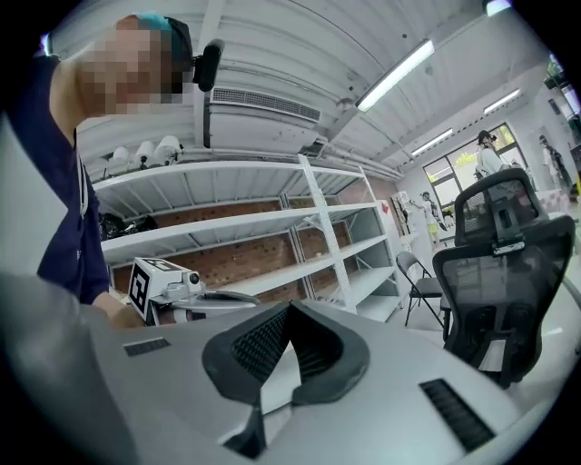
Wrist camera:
Question: Tell me the distance from the camera to the surface at (269, 138).
Answer: I'd estimate 1.47 metres.

Question: Tell me the distance from the camera to the surface at (351, 236).
Answer: I'd estimate 1.99 metres.

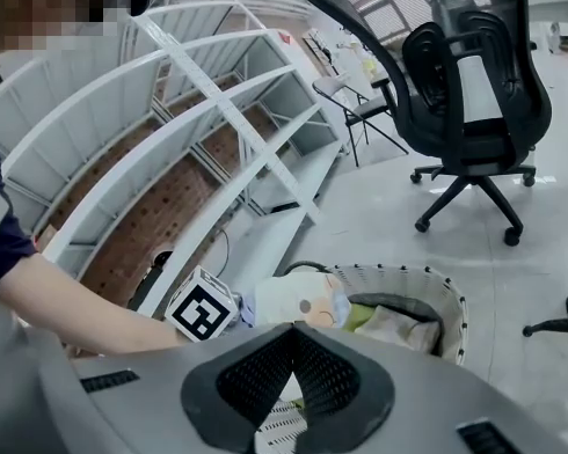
Question: Tell me the distance from the camera to the surface at (193, 165).
Answer: I'd estimate 1.29 metres.

Question: Tell me the distance from the camera to the surface at (198, 123).
Answer: I'd estimate 0.88 metres.

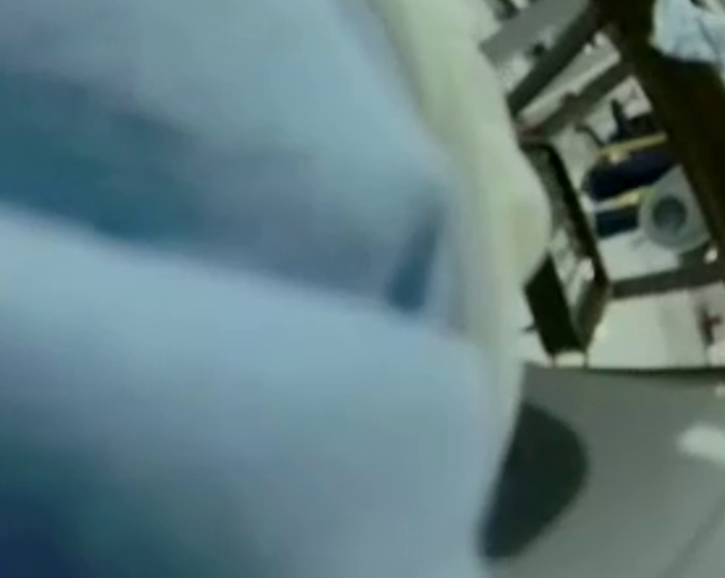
Question: Tell me the distance from the camera to the surface at (571, 249).
Answer: I'd estimate 0.89 metres.

Question: Tell me the distance from the camera to the surface at (540, 294).
Answer: I'd estimate 0.68 metres.

